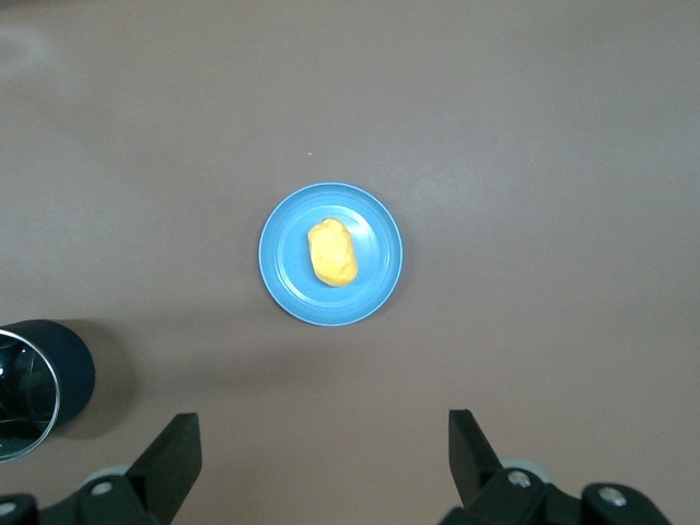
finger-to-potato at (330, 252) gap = 39.9 centimetres
